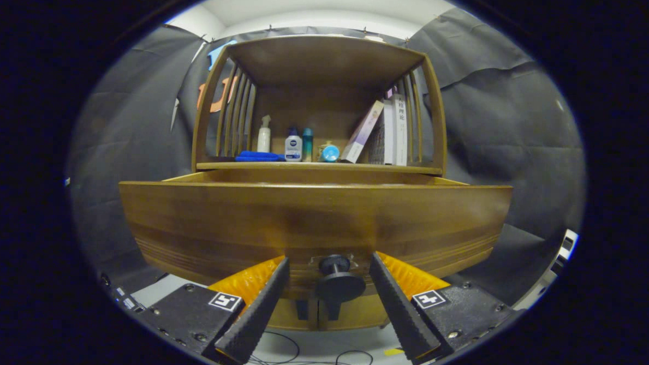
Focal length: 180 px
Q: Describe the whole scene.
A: A wooden cabinet with a pulled-out drawer stands in front of dark hanging sheets, and its shelf holds some bottles, a blue folded item, a round blue item and a few upright books or boxes. Two gripper jaws with orange inner parts and black-and-white markers reach in from the bottom, on either side of a black knob.
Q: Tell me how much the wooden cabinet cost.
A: I can't tell the cabinet's price from a photo.
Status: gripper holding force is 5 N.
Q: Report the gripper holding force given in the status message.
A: 5 N
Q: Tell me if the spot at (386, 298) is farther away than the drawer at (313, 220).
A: No
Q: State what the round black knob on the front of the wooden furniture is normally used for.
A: Pulling the drawer open or pushing it shut.
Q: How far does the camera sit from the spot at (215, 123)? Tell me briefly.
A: Close to 34.7in.
